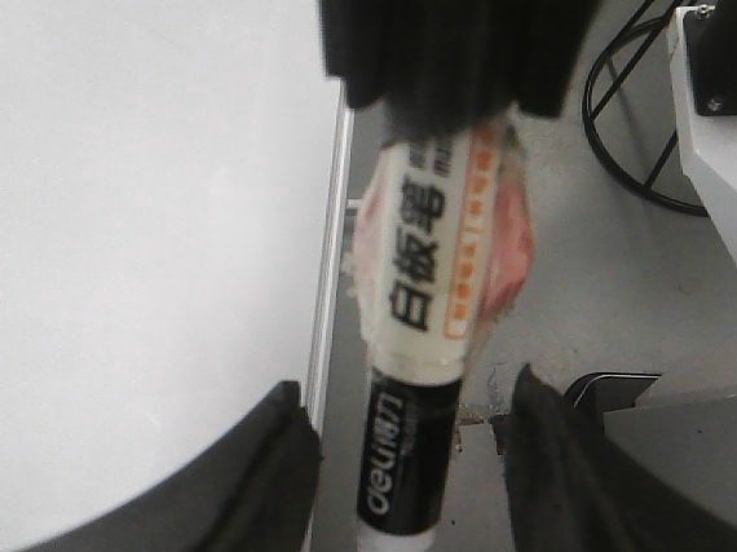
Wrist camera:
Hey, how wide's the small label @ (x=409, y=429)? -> 14 mm.
